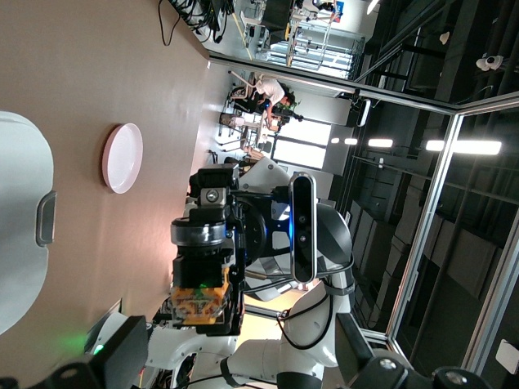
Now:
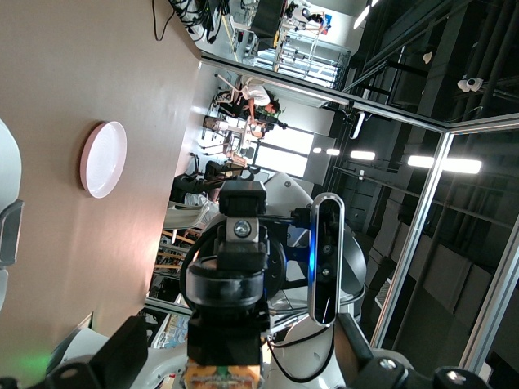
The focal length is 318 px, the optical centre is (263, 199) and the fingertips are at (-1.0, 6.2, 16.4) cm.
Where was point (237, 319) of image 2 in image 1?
[206, 255]
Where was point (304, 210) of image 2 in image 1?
[283, 188]
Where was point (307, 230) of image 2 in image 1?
[288, 205]
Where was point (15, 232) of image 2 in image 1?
[52, 217]
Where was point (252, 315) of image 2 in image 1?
[218, 253]
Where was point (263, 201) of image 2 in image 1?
[231, 176]
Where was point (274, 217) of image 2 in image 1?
[254, 193]
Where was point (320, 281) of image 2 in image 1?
[298, 246]
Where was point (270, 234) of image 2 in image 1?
[251, 207]
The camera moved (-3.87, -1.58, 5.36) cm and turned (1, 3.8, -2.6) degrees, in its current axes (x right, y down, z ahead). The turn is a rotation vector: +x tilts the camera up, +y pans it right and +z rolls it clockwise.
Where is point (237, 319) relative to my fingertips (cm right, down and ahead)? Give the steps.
In image 1: (206, 255)
Lens distortion: small
Corrected for the turn = (206, 255) rotated by (-1, -3.8, 2.6) degrees = (181, 258)
Shift in y = 258 − 319 = -61 px
Pixels from centre = 258 − 199 = 59 px
Depth = (focal length × move down − pixels from centre × move ahead) ÷ shift = (318 × (-1.58) − 59 × 5.36) ÷ (-61) = (-502.44 − 316.24) ÷ (-61) = -818.68 ÷ (-61) = 13.4 cm
Right of the camera = (x − centre x) × depth ÷ focal length = (237 − 263) × 13.4 ÷ 318 = -1.1 cm
Down from the camera = (y − centre y) × depth ÷ focal length = (319 − 199) × 13.4 ÷ 318 = 5.1 cm
From the fingertips = (right, down, depth) − fingertips = (-1.1, 5.1, 13.4) − (-1.0, 6.2, 16.4) = (-0.1, -1.1, -3.0) cm
Would the fingertips close on that exact spot? maybe
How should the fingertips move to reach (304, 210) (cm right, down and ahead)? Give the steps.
In image 1: (283, 188)
Lens distortion: small
Corrected for the turn = (283, 188) rotated by (-1, -3.8, 2.6) degrees = (262, 194)
Shift in x = 262 − 304 = -42 px
Pixels from centre = 262 − 263 = -1 px
Depth = (focal length × move right − pixels from centre × move ahead) ÷ shift = (318 × (-3.87) − (-1) × 5.36) ÷ (-42) = (-1230.66 − (-5.36)) ÷ (-42) = -1225.3 ÷ (-42) = 29.2 cm
Right of the camera = (x − centre x) × depth ÷ focal length = (304 − 263) × 29.2 ÷ 318 = 3.8 cm
Down from the camera = (y − centre y) × depth ÷ focal length = (210 − 199) × 29.2 ÷ 318 = 1.0 cm
From the fingertips = (right, down, depth) − fingertips = (3.8, 1.0, 29.2) − (-1.0, 6.2, 16.4) = (4.8, -5.2, 12.8) cm
Would the fingertips close on that exact spot? no
